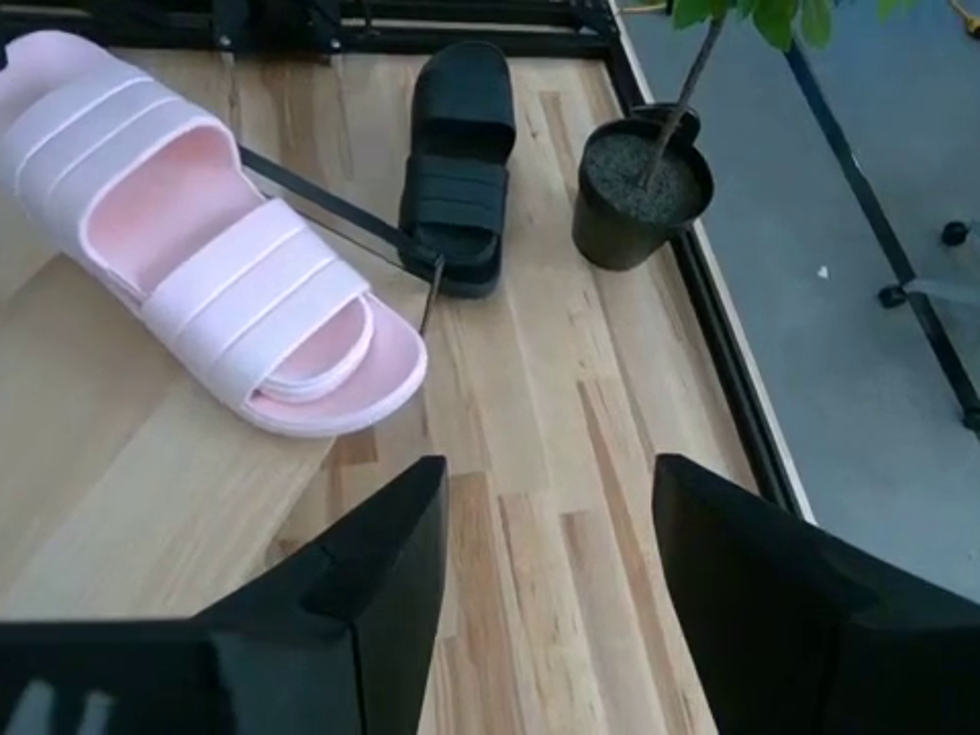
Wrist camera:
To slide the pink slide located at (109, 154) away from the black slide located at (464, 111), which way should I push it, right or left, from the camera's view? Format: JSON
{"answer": "left"}
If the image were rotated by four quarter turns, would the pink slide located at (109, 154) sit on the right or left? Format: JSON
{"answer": "left"}
